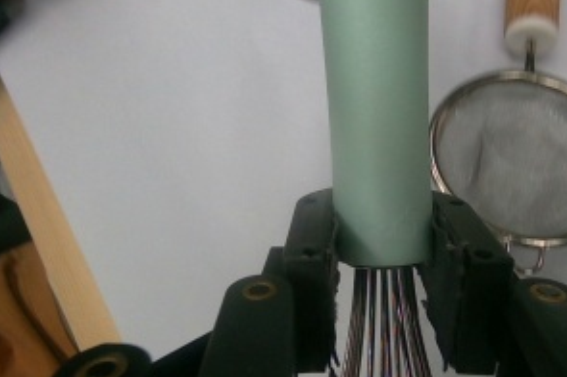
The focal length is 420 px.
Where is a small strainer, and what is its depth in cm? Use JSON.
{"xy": [529, 147], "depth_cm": 17.4}
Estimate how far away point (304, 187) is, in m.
0.191
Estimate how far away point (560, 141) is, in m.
0.171
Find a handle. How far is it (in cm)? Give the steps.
Pixel: (541, 18)
Opposite edges: (507, 15), (558, 17)
Apparent size = sqrt((558 - 507)^2 + (17 - 15)^2) = 51 px
True size ≈ 2.0 cm
Distance from the camera = focal length * true size / apparent size = 420 * 2.0 / 51 = 16.5 cm
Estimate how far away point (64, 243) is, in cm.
21.3
